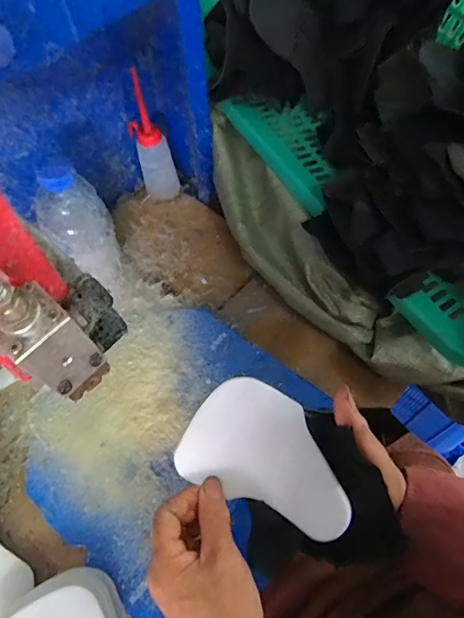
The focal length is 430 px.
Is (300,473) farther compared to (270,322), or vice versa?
(270,322)

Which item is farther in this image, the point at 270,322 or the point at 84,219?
the point at 270,322

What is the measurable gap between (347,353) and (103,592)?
0.36 metres

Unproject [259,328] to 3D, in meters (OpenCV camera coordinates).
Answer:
(0.036, 0.025, 0.568)

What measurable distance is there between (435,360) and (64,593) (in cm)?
42.3

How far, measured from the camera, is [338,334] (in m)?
0.51

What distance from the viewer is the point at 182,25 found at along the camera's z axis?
453mm

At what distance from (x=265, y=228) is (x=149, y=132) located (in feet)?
0.68

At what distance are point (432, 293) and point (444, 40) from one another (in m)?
0.34

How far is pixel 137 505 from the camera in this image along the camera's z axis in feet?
1.53

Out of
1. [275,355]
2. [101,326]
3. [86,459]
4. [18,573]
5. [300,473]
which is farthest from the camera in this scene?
[275,355]

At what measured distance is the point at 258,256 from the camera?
0.55 metres

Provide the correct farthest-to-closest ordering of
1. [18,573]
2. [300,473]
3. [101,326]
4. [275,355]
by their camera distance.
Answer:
[275,355] → [18,573] → [300,473] → [101,326]

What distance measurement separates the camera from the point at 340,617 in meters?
0.45

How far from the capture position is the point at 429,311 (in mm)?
461

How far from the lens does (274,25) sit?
1.776 ft

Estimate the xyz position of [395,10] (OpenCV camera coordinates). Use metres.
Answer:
(0.190, -0.347, 0.505)

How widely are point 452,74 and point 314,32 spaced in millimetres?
206

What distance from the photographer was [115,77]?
55.2cm

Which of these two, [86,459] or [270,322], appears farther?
[270,322]

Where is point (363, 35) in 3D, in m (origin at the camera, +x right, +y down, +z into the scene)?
(0.163, -0.341, 0.540)

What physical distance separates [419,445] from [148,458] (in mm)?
359

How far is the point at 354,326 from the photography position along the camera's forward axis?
51.3 centimetres
